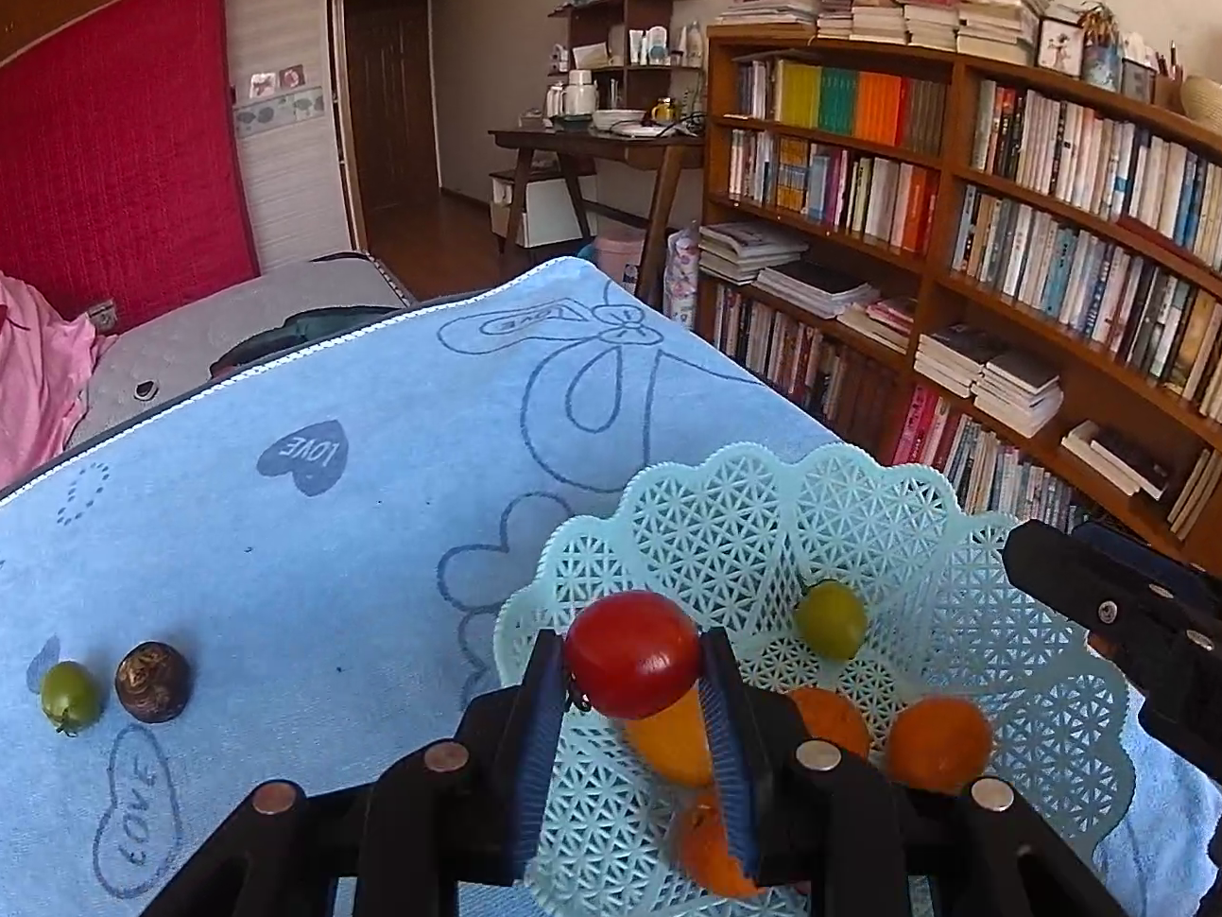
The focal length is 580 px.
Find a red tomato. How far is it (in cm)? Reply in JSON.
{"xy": [634, 648], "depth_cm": 11.2}
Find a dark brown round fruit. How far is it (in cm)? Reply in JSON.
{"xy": [151, 682], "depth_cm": 17.8}
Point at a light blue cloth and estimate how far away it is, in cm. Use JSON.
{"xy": [324, 524], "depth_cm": 27.6}
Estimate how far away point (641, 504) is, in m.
0.220
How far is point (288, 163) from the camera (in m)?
2.318
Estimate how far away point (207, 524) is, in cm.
27.1
